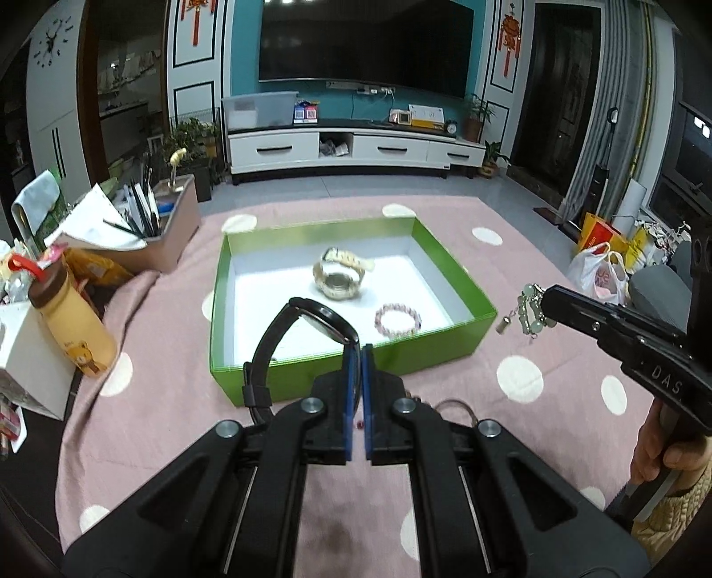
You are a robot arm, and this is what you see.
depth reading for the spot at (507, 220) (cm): 165
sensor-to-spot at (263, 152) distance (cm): 158
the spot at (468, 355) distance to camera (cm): 30
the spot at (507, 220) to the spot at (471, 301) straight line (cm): 170
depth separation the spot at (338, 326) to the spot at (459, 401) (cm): 13
